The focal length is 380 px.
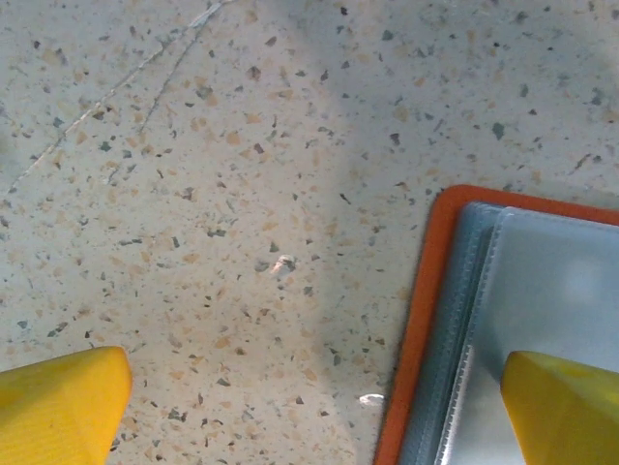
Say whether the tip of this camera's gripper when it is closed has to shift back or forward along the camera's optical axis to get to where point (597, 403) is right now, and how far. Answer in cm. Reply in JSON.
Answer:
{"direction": "back", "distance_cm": 2.8}

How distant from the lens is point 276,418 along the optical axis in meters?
0.11

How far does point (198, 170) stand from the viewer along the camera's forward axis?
0.337 ft

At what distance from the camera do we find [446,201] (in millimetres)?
103

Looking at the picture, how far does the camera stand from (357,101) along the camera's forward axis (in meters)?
0.10

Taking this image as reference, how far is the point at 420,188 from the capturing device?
103 mm

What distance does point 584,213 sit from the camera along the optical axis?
10.3cm

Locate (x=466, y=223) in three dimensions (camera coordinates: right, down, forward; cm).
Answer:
(4.1, -0.2, 9.9)

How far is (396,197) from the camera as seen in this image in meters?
0.10

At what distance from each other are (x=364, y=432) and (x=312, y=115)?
0.09 meters

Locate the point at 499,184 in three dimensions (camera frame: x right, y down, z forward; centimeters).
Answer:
(5.2, -1.3, 10.3)

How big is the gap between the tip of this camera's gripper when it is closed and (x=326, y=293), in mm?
22

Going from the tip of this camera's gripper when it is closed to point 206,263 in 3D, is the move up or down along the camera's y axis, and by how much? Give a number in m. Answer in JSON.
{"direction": "up", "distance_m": 0.025}

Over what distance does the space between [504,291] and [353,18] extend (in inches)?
3.19

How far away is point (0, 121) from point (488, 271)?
13.7 cm

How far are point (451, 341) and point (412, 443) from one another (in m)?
0.03

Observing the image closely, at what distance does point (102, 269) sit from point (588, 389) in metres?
0.12

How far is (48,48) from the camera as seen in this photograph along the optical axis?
0.323ft

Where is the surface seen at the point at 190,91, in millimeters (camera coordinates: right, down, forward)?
(-32, -37, 100)

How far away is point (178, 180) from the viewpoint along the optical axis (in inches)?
4.06

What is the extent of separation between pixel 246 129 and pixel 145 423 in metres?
0.09

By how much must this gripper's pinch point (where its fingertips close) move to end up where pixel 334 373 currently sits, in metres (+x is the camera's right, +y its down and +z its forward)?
(0.006, 0.007, 0.017)
